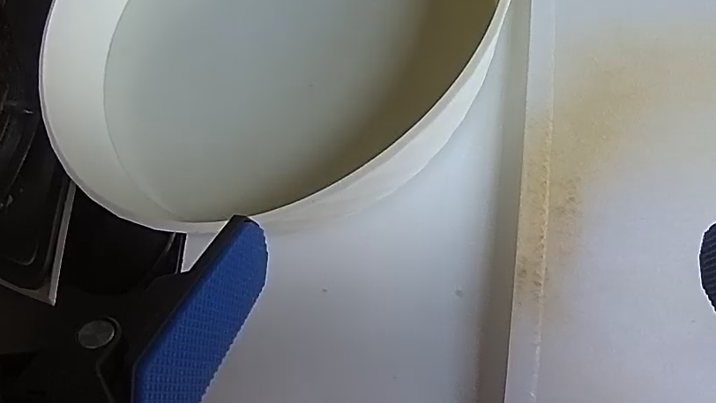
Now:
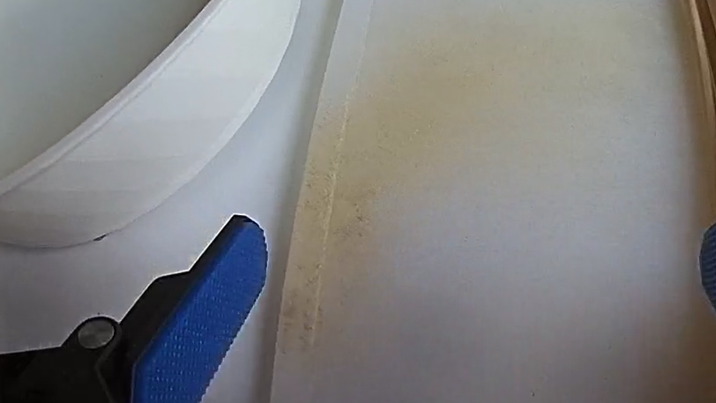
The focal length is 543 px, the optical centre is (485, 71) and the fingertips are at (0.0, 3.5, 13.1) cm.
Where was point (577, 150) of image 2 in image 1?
out of view
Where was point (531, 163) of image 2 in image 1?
[687, 160]
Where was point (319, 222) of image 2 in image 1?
[540, 203]
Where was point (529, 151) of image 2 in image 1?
[686, 150]
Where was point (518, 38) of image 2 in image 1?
[672, 58]
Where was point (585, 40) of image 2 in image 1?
out of view
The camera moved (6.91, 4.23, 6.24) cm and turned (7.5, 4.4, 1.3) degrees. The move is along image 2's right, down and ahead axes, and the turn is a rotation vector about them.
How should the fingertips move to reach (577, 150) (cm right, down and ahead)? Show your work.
Match in image 1: out of view, so can't triangulate
Estimated depth ≈ 20.2 cm
Right of the camera = (x - centre x) · depth / focal length = (577 - 485) · 20.2 / 543 = 3.4 cm
Down from the camera = (y - centre y) · depth / focal length = (150 - 71) · 20.2 / 543 = 2.9 cm
From the fingertips = (right, down, depth) - fingertips = (3.4, 2.9, 20.2) - (0.0, 3.5, 13.1) = (3.4, -0.6, 7.1) cm
Is that point where the fingertips would close? no
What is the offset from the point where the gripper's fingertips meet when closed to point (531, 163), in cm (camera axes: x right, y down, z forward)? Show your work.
Match in image 1: (687, 160)
Lens distortion: too large to triangulate
Estimated depth ≈ 19.9 cm
Right of the camera = (x - centre x) · depth / focal length = (531 - 485) · 19.9 / 543 = 1.7 cm
Down from the camera = (y - centre y) · depth / focal length = (163 - 71) · 19.9 / 543 = 3.4 cm
From the fingertips = (right, down, depth) - fingertips = (1.7, 3.4, 19.9) - (0.0, 3.5, 13.1) = (1.7, -0.1, 6.8) cm
Is that point where the fingertips would close? no
